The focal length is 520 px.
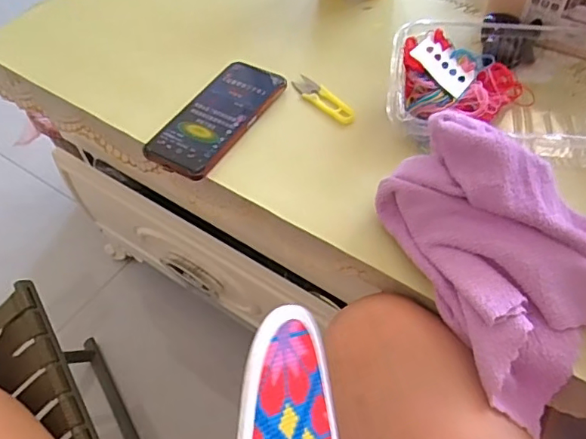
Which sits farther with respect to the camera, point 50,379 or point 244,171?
point 50,379

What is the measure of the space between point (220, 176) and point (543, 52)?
0.390 meters

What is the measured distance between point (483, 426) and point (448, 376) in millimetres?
39

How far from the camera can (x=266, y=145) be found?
20.83 inches

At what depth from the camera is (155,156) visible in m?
0.517

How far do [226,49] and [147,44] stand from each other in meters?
0.109

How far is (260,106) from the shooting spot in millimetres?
551

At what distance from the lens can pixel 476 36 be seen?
1.990ft

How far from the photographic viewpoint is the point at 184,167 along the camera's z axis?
0.502m

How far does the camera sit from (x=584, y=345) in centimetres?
37.2

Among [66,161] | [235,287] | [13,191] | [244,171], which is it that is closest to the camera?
[244,171]

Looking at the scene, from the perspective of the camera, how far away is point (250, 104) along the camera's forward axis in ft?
1.807

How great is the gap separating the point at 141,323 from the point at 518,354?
36.19 inches

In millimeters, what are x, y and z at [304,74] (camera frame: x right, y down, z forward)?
(13, -167, 592)

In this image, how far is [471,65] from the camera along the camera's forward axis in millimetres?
531

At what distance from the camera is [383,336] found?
393mm

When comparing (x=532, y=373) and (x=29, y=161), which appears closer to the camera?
(x=532, y=373)

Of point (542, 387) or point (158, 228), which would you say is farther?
point (158, 228)

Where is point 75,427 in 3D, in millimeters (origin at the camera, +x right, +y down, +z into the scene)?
(-249, 237, 589)

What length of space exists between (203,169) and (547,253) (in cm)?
30.7

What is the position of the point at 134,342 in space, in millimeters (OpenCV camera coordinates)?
(-327, 255, 1066)

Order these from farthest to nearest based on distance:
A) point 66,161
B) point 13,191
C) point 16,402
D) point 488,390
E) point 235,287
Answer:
1. point 13,191
2. point 66,161
3. point 235,287
4. point 16,402
5. point 488,390

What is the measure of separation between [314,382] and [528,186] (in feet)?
0.751
